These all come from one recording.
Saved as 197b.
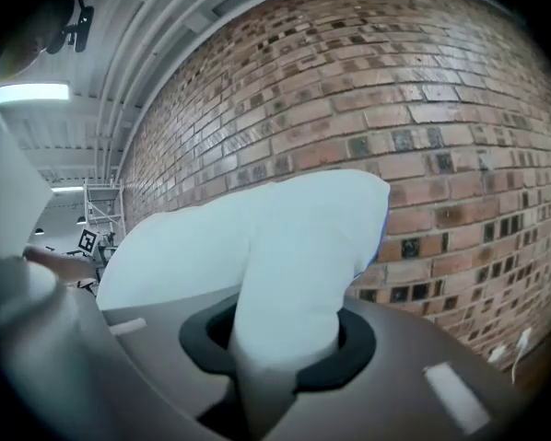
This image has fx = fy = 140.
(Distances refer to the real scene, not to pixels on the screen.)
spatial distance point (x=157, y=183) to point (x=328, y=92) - 103.3 cm
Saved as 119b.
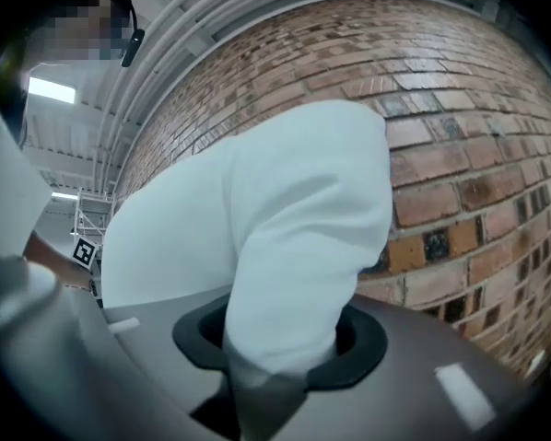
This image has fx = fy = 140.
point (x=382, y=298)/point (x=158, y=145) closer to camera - point (x=382, y=298)
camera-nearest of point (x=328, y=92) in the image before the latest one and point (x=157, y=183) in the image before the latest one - point (x=328, y=92) in the image before the latest one
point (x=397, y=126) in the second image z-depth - 15.2 cm
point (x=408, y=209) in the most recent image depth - 14.7 cm
